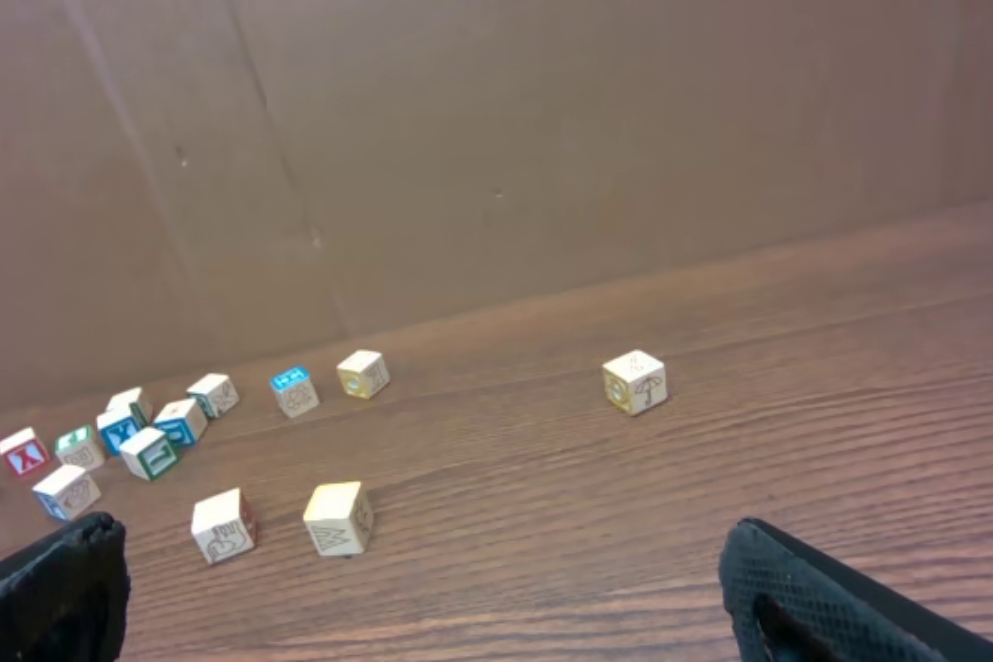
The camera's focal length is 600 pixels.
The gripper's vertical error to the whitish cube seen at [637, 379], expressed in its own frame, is 12.6 centimetres down.
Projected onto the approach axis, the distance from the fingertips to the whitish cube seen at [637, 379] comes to 27.9 centimetres.
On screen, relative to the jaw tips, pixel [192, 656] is lower.
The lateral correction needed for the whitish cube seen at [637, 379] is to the right.
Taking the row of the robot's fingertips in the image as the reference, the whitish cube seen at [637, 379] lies above it.
